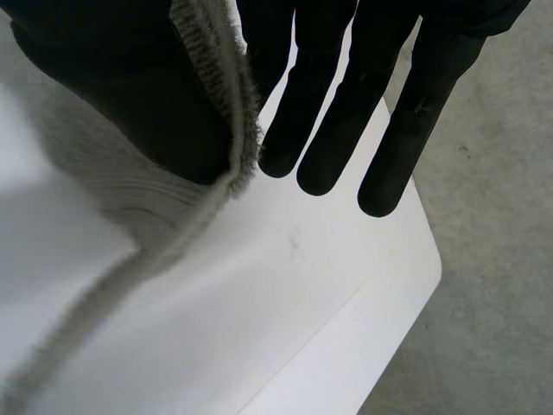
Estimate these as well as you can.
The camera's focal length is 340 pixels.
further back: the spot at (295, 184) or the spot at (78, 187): spot at (295, 184)
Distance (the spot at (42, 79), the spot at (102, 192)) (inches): 4
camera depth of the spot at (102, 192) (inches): 11
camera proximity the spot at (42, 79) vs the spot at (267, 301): spot at (42, 79)
